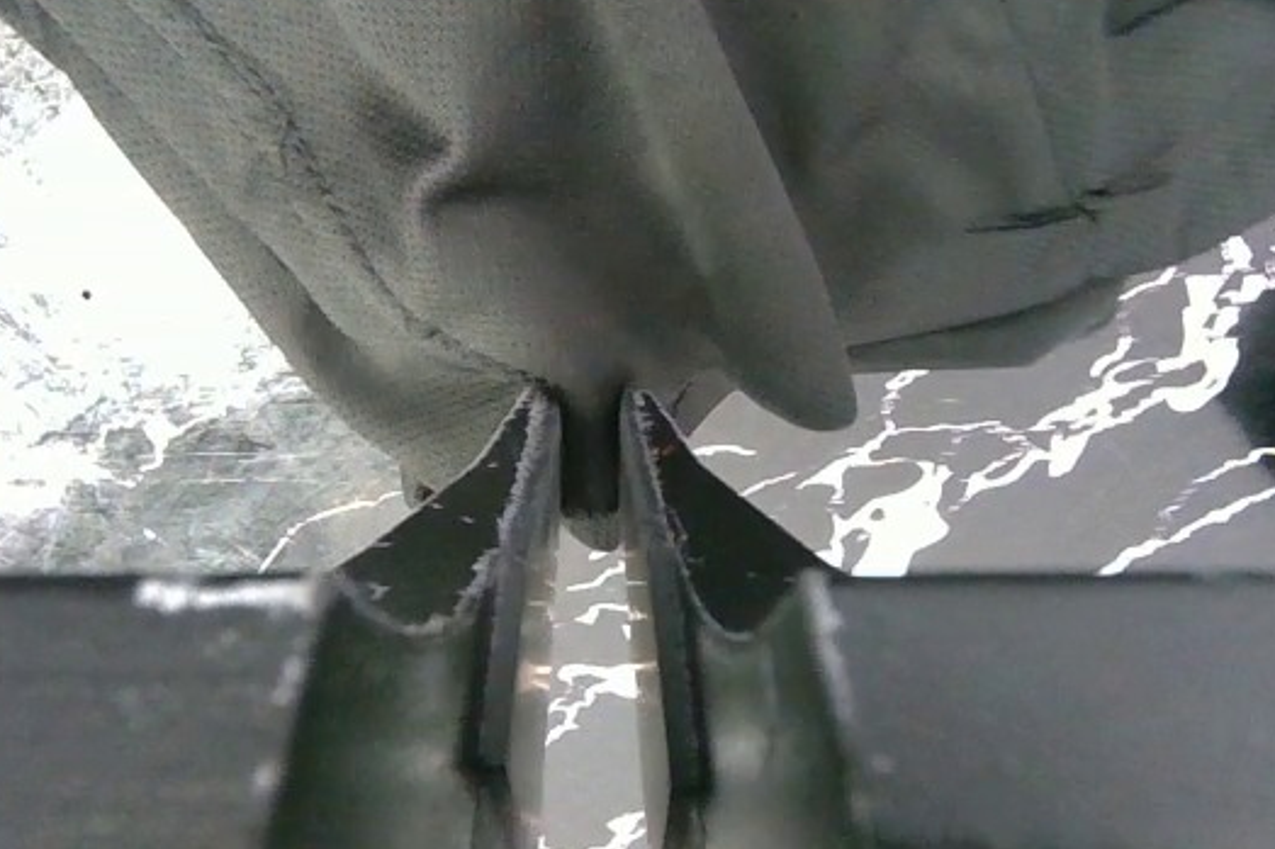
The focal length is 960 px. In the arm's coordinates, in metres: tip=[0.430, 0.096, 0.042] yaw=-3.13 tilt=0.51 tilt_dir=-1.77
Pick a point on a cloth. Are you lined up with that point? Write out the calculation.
Cloth: at (774, 42)
Where the gripper would land: (587, 409)
Gap right in the picture ≈ 0.031 m
Gap up in the picture ≈ 0.054 m
Picture right, in the arm's axes = (cos(yaw), sin(yaw)) = (cos(-3.13), sin(-3.13)) = (-1.000, -0.012)
Picture up, in the arm's axes = (-sin(yaw), cos(yaw)) = (0.012, -1.000)
Move = gap right · picture right + gap up · picture up = 0.031 · (-1.000, -0.012) + 0.054 · (0.012, -1.000) = (-0.030, -0.054) m
Target = tip + move = (0.430, 0.096) + (-0.030, -0.054) = (0.400, 0.042) m
Distance to move = √((-0.030)² + (-0.054)²) = 0.062 m
Lined up (within 0.02 m)? 0.062 ≥ 0.02, so no
